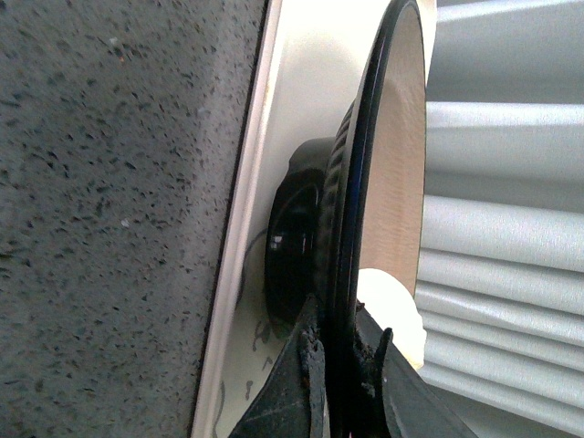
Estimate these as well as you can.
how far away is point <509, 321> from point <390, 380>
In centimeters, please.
36.4

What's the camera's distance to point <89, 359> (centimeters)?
11.0

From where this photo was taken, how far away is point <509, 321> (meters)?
0.362

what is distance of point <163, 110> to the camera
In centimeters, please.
12.2

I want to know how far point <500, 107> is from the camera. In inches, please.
15.0

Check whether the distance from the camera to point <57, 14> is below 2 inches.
No.

